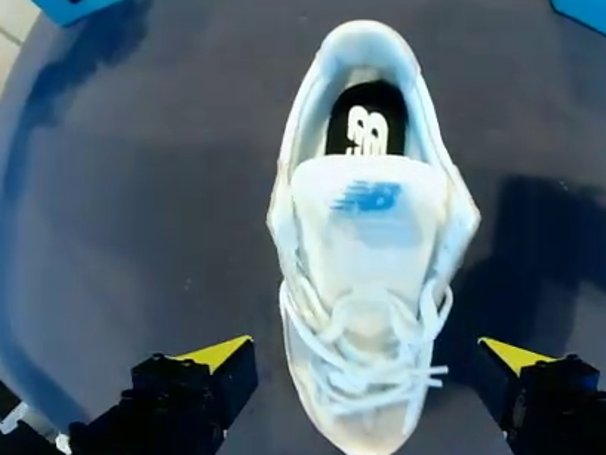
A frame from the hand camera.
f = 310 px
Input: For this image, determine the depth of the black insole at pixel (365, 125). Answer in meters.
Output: About 0.200 meters
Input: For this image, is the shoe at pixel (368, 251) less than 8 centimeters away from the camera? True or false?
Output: False
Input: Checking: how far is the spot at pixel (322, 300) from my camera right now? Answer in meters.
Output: About 0.148 meters
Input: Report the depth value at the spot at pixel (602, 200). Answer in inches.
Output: About 8.0 inches
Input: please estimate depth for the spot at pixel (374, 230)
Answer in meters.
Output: About 0.135 meters
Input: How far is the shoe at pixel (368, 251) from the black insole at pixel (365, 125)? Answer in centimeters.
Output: About 10.2 centimeters
